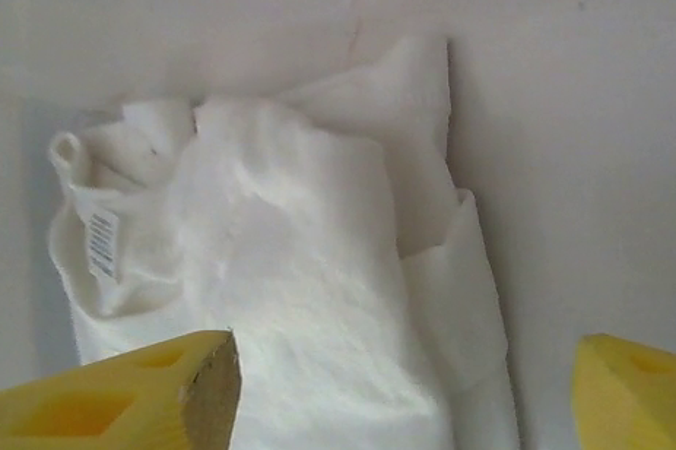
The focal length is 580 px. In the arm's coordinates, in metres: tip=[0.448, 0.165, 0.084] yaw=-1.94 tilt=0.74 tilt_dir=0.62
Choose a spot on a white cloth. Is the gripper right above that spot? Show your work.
White cloth: at (256, 231)
Going straight down, the gripper lands at: (564, 268)
Offset right in the picture ≈ -0.077 m
Offset up in the picture ≈ 0.006 m
Picture right, in the arm's axes = (cos(yaw), sin(yaw)) = (cos(-1.94), sin(-1.94)) = (-0.361, -0.933)
Picture up, in the arm's axes = (-sin(yaw), cos(yaw)) = (0.933, -0.361)
Move = offset right × picture right + offset up × picture up = -0.077 × (-0.361, -0.933) + 0.006 × (0.933, -0.361) = (0.033, 0.070) m
Target = tip + move = (0.448, 0.165) + (0.033, 0.070) = (0.481, 0.235) m
Length of the move = √(0.033² + 0.070²) = 0.077 m
Lined up (within 0.02 m)? 0.077 ≥ 0.02, so no
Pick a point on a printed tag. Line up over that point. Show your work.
Printed tag: at (102, 227)
Going straight down, the gripper lands at: (564, 268)
Offset right in the picture ≈ -0.160 m
Offset up in the picture ≈ -0.004 m
Picture right, in the arm's axes = (cos(yaw), sin(yaw)) = (cos(-1.94), sin(-1.94)) = (-0.361, -0.933)
Picture up, in the arm's axes = (-sin(yaw), cos(yaw)) = (0.933, -0.361)
Move = offset right × picture right + offset up × picture up = -0.160 × (-0.361, -0.933) + (-0.004) × (0.933, -0.361) = (0.054, 0.151) m
Target = tip + move = (0.448, 0.165) + (0.054, 0.151) = (0.502, 0.316) m
Length of the move = √(0.054² + 0.151²) = 0.160 m
Lined up already (within 0.02 m)? 0.160 ≥ 0.02, so no
